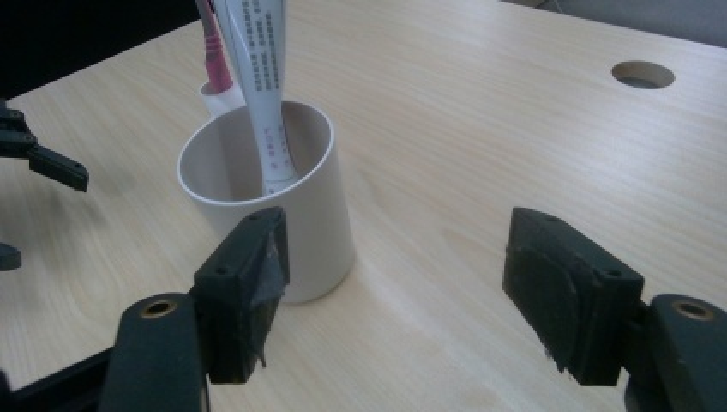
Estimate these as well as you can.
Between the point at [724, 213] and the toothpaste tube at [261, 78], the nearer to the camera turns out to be the toothpaste tube at [261, 78].
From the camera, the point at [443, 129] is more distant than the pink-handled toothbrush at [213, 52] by 126 millimeters.
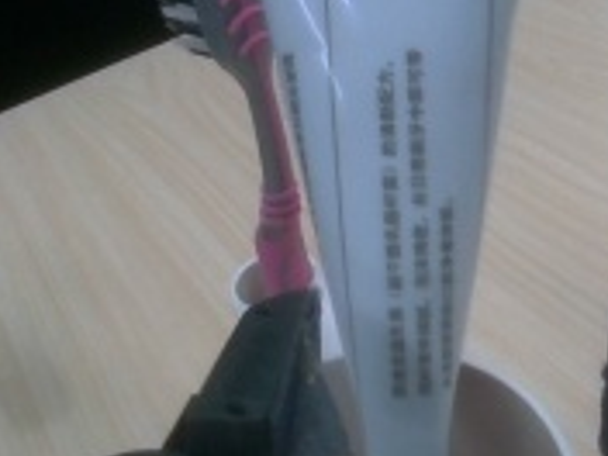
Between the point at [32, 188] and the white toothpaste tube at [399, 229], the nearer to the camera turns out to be the white toothpaste tube at [399, 229].
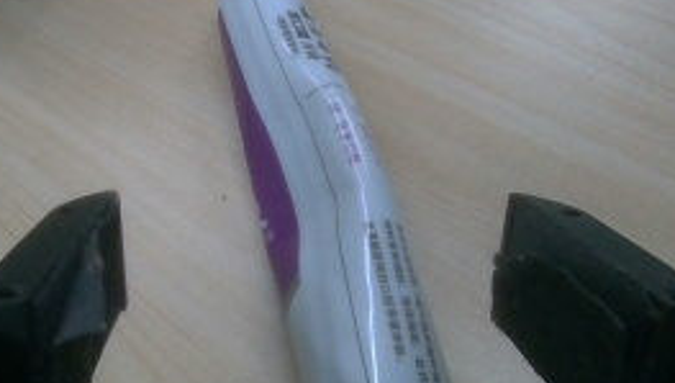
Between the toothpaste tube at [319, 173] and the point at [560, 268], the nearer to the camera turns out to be the point at [560, 268].
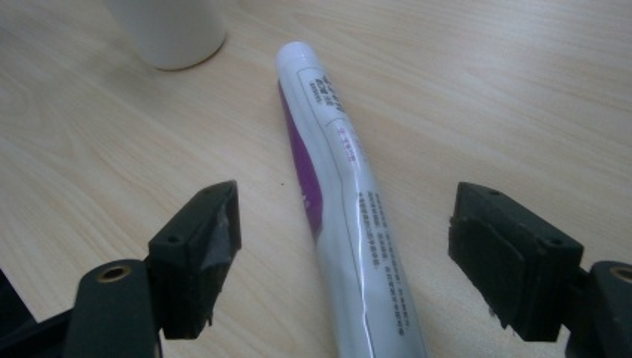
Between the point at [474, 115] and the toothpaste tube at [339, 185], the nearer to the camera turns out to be the toothpaste tube at [339, 185].
